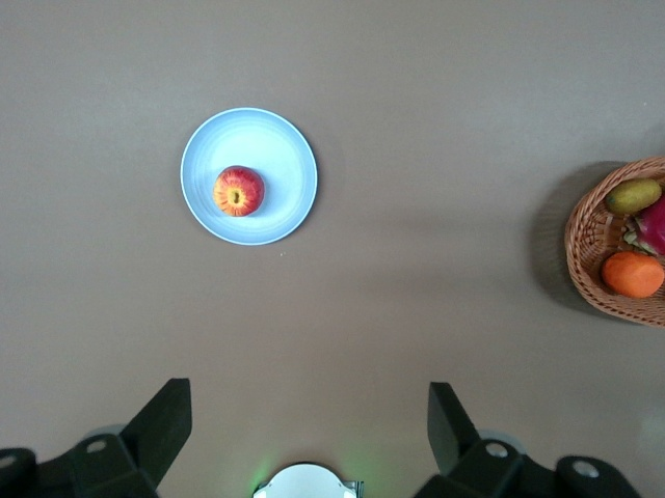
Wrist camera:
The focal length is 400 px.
the apple at <239, 189> physical width (m) = 0.07
the blue plate at <255, 139> span across (m) = 0.20
